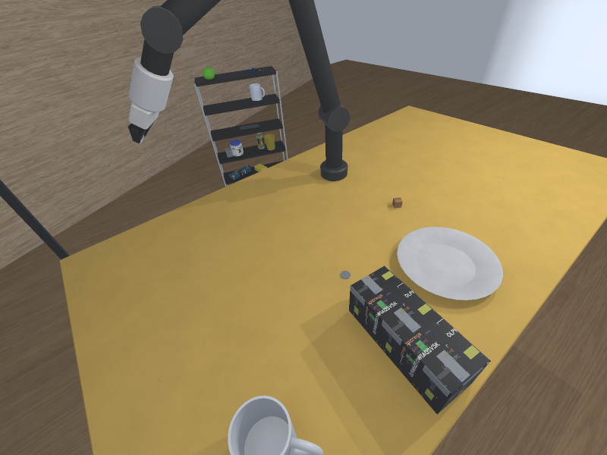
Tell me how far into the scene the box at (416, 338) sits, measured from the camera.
about 39.6 cm

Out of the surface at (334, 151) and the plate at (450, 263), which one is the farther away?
the surface at (334, 151)

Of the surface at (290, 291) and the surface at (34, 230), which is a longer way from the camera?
the surface at (34, 230)

